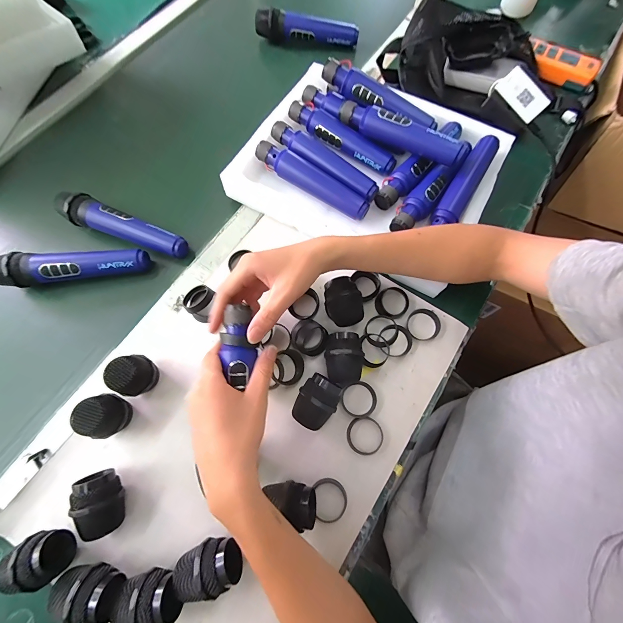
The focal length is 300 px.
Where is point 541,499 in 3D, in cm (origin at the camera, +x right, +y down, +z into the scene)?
(23.1, 18.9, 30.4)

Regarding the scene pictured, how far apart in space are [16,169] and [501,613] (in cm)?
88.7

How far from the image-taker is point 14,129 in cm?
53.3

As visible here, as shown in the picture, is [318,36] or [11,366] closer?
[11,366]

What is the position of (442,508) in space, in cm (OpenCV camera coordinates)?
(17.9, 27.0, 41.4)

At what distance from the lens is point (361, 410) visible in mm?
390

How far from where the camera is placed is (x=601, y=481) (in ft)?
0.821

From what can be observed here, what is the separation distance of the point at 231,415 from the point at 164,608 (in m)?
0.203

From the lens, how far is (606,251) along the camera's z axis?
266 mm

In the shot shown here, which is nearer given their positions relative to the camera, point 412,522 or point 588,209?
point 412,522

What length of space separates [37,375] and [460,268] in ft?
1.903

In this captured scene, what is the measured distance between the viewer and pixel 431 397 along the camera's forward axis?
391mm

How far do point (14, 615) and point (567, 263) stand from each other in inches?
25.88

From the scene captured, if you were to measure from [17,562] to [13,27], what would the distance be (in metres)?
0.715

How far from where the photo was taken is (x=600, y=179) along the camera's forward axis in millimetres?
596

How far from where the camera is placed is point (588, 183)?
1.991ft

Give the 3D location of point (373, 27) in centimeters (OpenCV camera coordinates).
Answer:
(18.0, -82.0, 87.5)

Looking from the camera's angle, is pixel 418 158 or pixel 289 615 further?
pixel 418 158

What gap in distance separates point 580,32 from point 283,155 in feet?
2.651

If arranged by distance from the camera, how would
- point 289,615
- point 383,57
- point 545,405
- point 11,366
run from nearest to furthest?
point 289,615, point 545,405, point 11,366, point 383,57

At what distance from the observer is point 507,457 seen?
1.177 ft

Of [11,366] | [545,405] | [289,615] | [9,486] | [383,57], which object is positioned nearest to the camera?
[289,615]

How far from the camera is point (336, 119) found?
46.8cm
